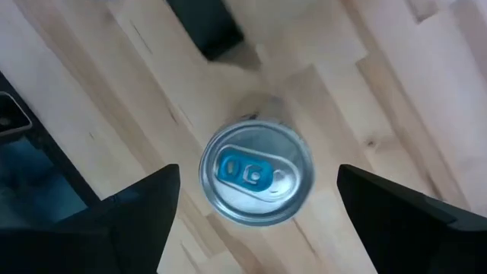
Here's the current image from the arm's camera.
<question>The canned beverage — how wide is it in reality, in centimetres? A rough figure will do.</question>
<answer>Looks like 5 centimetres.</answer>
<question>If I'm looking through this camera, how far away is the canned beverage, in centimetres? A rough figure will do.</question>
<answer>11 centimetres.</answer>
